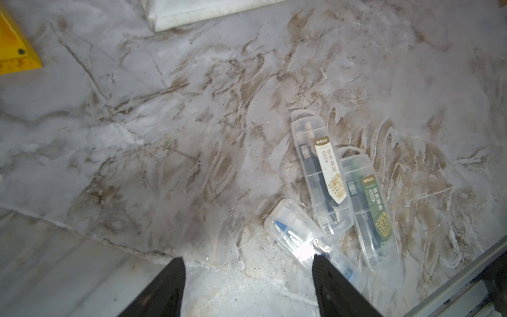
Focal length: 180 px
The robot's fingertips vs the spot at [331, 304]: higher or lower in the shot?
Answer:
higher
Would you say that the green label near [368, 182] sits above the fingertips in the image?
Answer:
yes
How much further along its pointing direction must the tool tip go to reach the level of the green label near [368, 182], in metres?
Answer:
0.118 m
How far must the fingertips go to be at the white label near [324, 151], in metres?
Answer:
0.155 m
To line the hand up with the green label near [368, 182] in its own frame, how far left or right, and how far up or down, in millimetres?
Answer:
141 mm to the right and 25 mm down
